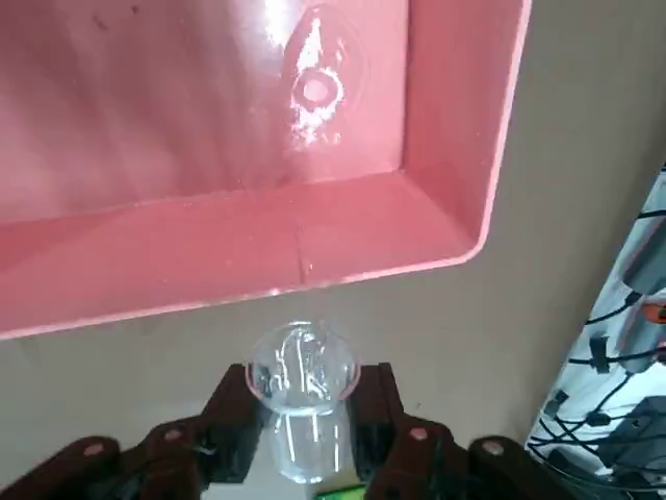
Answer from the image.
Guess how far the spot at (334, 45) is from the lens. roughly 23.6 cm
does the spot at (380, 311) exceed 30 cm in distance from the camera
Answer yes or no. yes
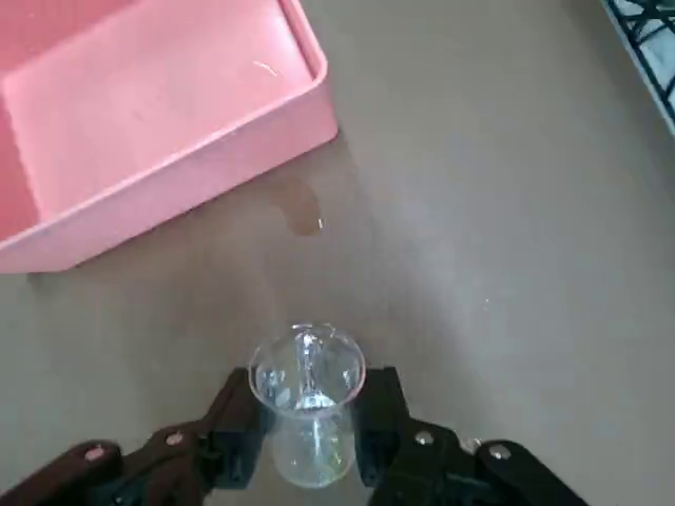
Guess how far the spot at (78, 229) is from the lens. roughly 30.6 cm
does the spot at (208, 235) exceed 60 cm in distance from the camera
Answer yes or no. no
